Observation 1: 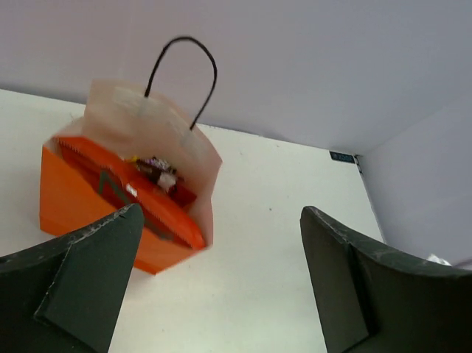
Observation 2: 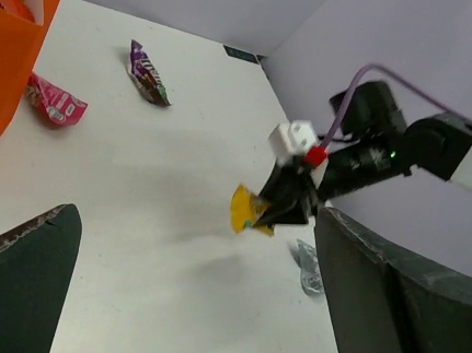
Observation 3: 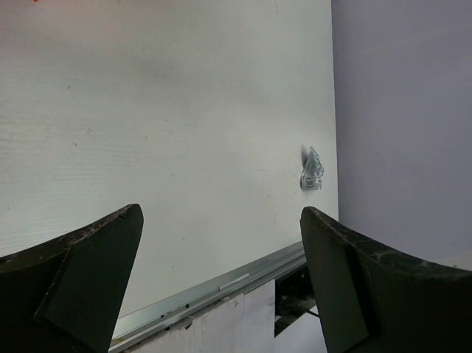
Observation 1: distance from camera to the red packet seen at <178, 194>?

409mm.

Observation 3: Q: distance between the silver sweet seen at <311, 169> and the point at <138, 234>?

532mm.

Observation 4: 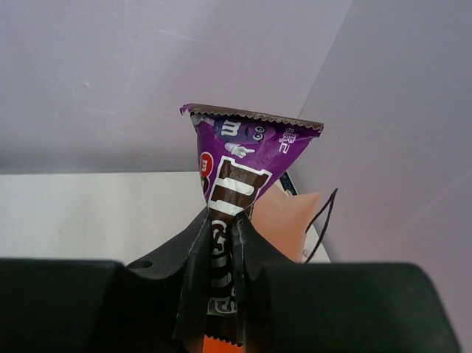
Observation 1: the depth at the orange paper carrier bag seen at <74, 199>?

328mm.

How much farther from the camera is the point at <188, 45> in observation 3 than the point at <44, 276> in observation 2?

272mm.

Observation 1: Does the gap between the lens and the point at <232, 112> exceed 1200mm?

No.

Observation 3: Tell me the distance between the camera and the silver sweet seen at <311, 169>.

627mm.

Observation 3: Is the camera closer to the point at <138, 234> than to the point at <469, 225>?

Yes.

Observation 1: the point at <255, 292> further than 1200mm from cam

No.

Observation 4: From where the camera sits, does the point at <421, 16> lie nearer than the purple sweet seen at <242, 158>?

No.

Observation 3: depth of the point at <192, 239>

394mm.

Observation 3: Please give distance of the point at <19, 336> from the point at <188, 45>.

388mm.

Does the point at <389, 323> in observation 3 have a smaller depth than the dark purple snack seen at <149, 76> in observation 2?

Yes.

